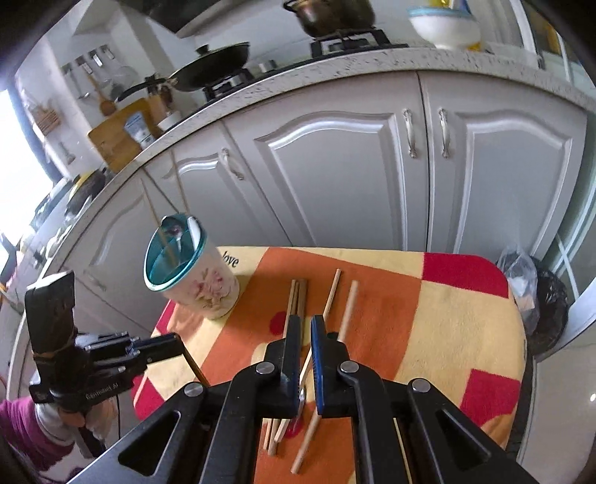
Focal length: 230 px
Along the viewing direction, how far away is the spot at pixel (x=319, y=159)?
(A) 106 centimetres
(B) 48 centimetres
B
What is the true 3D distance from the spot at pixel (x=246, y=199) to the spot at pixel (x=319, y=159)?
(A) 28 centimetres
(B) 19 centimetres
A
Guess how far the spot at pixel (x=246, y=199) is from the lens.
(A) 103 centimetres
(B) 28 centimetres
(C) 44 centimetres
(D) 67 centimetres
D
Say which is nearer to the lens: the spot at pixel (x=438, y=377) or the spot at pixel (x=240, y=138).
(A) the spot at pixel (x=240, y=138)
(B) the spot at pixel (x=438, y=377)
B
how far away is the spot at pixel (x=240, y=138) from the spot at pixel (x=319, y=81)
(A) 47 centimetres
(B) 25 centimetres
B
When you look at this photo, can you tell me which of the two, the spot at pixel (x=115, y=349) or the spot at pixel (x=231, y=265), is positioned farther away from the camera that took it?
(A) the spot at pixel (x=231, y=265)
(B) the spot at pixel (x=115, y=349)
A
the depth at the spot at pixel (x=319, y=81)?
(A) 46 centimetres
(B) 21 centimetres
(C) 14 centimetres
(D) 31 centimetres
D
